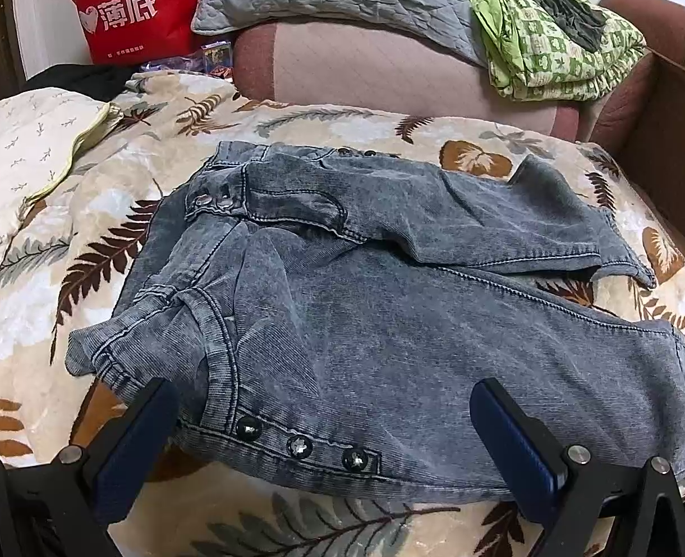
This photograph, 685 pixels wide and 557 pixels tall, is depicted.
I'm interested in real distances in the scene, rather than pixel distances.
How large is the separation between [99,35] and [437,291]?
79.2cm

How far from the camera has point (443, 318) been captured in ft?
0.857

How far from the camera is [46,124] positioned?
34.5 cm

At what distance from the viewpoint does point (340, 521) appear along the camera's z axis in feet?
0.533

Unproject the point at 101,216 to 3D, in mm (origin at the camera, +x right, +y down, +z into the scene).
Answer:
(-230, -61, 268)

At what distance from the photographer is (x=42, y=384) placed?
17.3 centimetres

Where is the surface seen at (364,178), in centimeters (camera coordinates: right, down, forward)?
(2.0, -8.8, 29.3)

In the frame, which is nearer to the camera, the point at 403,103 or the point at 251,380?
the point at 251,380

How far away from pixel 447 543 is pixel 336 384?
129mm

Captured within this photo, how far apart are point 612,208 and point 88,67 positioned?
1.037m

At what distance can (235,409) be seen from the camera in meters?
0.167

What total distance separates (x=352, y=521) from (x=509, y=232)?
0.273 metres

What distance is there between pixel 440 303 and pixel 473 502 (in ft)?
0.515

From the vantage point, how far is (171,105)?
52.2 cm

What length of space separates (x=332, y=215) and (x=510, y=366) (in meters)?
0.181

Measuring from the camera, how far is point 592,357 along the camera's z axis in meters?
0.249

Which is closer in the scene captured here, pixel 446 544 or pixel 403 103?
pixel 446 544

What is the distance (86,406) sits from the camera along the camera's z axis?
0.172 m

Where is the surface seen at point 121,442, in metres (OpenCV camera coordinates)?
(-0.055, 0.041, 0.066)

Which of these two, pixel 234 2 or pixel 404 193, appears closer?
pixel 404 193

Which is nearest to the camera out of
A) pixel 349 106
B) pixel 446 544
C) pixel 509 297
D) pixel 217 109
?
pixel 446 544

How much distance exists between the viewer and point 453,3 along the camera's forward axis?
1.584 ft

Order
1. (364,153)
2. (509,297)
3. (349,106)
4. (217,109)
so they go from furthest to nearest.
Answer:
(349,106) > (217,109) > (364,153) > (509,297)
